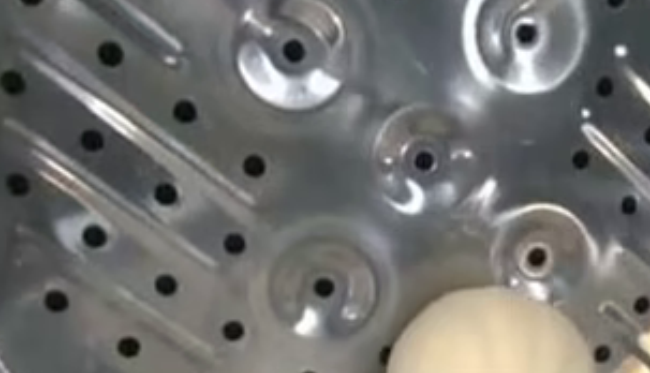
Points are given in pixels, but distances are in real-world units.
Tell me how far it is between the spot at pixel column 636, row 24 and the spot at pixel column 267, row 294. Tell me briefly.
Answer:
14.7 cm or so.
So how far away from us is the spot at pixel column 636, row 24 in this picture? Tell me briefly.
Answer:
22.3 cm from the camera.
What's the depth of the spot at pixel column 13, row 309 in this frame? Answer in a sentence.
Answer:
The camera is 21.5 cm from the spot at pixel column 13, row 309.
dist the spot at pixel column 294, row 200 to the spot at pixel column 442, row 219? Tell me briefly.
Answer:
About 4.7 cm.
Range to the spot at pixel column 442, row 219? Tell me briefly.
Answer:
Somewhere near 22.6 cm.
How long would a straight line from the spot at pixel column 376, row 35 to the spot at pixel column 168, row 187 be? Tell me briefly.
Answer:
Roughly 7.6 cm in a straight line.
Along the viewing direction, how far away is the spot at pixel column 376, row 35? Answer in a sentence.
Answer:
It's about 21.8 cm away.
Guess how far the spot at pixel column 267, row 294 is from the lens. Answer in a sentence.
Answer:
The camera is 22.5 cm from the spot at pixel column 267, row 294.
